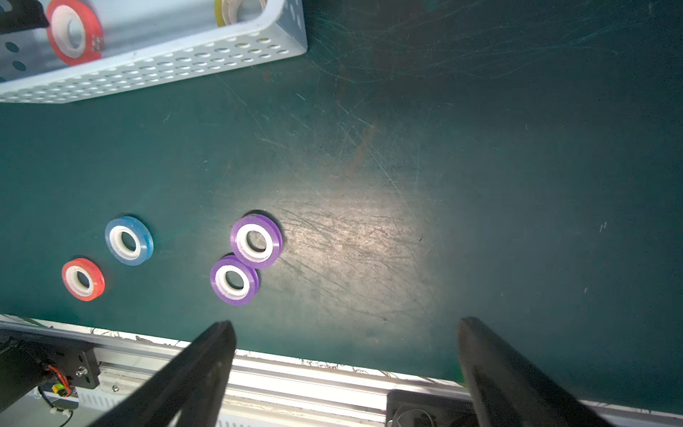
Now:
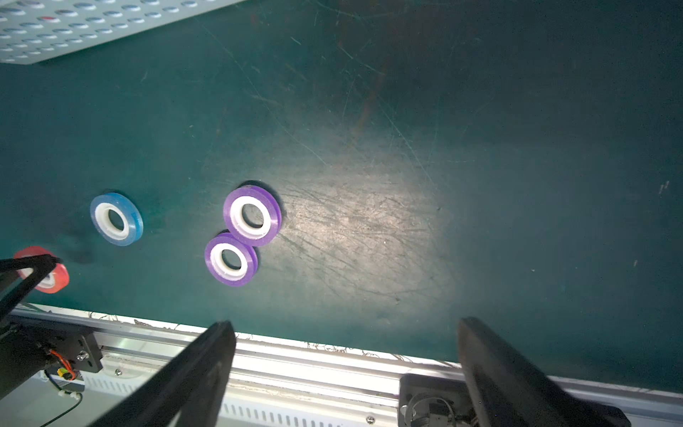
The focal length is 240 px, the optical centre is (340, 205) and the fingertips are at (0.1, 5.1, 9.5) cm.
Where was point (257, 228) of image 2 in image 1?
[259, 252]
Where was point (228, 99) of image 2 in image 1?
[239, 140]
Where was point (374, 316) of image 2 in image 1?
[364, 335]
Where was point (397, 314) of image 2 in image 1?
[384, 333]
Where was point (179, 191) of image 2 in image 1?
[189, 217]
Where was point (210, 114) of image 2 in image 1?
[223, 152]
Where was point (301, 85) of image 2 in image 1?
[304, 132]
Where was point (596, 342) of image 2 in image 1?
[557, 360]
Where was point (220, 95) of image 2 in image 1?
[233, 136]
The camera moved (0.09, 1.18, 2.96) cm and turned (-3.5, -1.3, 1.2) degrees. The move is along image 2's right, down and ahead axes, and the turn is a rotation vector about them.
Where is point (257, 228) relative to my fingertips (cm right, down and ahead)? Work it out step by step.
Match in image 1: (259, 252)
Lens distortion: small
Without the rotation = (259, 252) rotated by (3.5, 1.3, -1.2) degrees = (267, 238)
Shift in x = 267 − 257 = 10 px
Pixels from centre = 267 − 340 = -73 px
Depth = (focal length × move right − pixels from centre × move ahead) ÷ shift = (240 × 0.09 − (-73) × 2.96) ÷ 10 = (21.6 − (-216.08)) ÷ 10 = 237.68 ÷ 10 = 23.8 cm
Right of the camera ≈ -8.3 cm
Down from the camera ≈ 2.1 cm
From the fingertips = (right, down, depth) − fingertips = (-8.3, 2.1, 23.8) − (0.1, 5.1, 9.5) = (-8.4, -3.0, 14.3) cm
Between the fingers? no
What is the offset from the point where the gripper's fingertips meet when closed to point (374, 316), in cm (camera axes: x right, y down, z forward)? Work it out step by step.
Match in image 1: (364, 335)
Lens distortion: small
Without the rotation = (364, 335) rotated by (3.5, 1.3, -1.2) degrees = (371, 316)
Shift in x = 371 − 374 = -3 px, too small to triangulate
Depth by eye ≈ 23.6 cm
Right of the camera ≈ 3.4 cm
Down from the camera ≈ 10.2 cm
From the fingertips = (right, down, depth) − fingertips = (3.4, 10.2, 23.6) − (0.1, 5.1, 9.5) = (3.3, 5.1, 14.1) cm
Between the fingers? no
